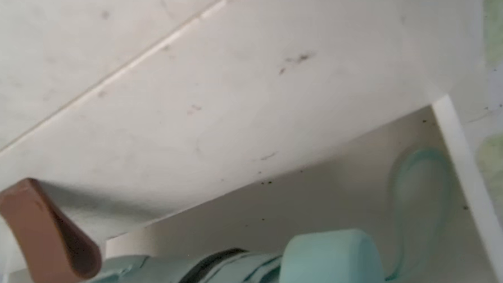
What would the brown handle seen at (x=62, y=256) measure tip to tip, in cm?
I make the brown handle seen at (x=62, y=256) about 3.2 centimetres.
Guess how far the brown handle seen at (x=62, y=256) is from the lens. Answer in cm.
11.2 centimetres.
